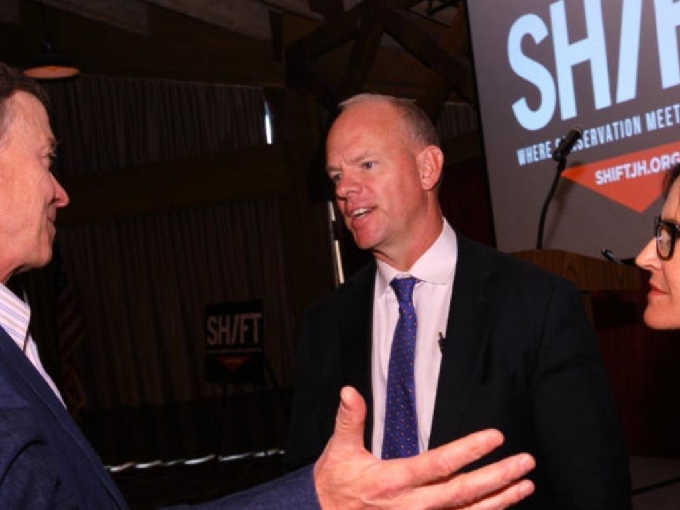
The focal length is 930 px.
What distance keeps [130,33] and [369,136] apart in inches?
303

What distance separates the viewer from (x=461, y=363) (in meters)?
2.13

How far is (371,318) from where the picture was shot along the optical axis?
241cm

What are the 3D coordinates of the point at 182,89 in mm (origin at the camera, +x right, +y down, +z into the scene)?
(-1870, -1989, 11491)

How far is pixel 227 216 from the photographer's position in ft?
36.6

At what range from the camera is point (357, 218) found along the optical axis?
2.44m

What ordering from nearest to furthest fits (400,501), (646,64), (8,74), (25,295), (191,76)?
(400,501)
(8,74)
(646,64)
(191,76)
(25,295)

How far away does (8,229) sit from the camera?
4.66ft

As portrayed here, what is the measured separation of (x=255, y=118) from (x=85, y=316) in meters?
3.20

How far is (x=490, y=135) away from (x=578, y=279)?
150 cm

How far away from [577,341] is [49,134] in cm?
124

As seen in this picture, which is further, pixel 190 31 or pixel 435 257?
pixel 190 31

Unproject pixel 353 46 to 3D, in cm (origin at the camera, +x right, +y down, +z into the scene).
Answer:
(10, -156, 702)

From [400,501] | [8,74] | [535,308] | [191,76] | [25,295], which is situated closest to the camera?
[400,501]

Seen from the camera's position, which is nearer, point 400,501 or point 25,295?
point 400,501

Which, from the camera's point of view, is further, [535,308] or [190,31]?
[190,31]

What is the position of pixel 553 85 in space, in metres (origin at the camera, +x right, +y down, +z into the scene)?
(0.99, -0.79, 4.24)

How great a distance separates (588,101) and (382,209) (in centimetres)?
203

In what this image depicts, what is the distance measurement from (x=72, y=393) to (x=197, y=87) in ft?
12.6

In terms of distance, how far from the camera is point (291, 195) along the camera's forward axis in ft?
30.8

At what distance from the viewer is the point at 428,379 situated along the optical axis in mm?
2215

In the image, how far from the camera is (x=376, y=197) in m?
2.41

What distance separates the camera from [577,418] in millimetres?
2041
